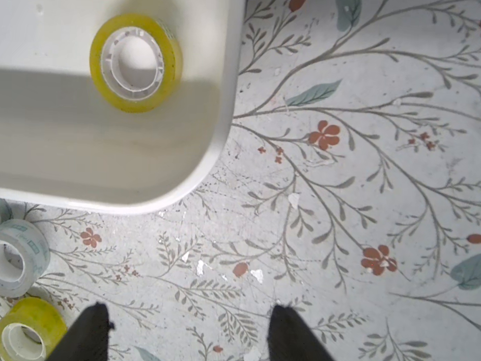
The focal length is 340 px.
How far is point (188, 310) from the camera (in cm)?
23.3
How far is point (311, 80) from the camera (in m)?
0.18
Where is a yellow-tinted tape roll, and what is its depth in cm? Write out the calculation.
Location: (35, 316)
Endpoints: (5, 360), (51, 304)
Span in the image = √((51 − 5)² + (360 − 304)²) = 72 px
True span ≈ 5.1 cm
Depth = focal length × true span ÷ span in the image = 340 × 5.1 ÷ 72 = 24.1 cm
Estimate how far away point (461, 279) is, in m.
0.19
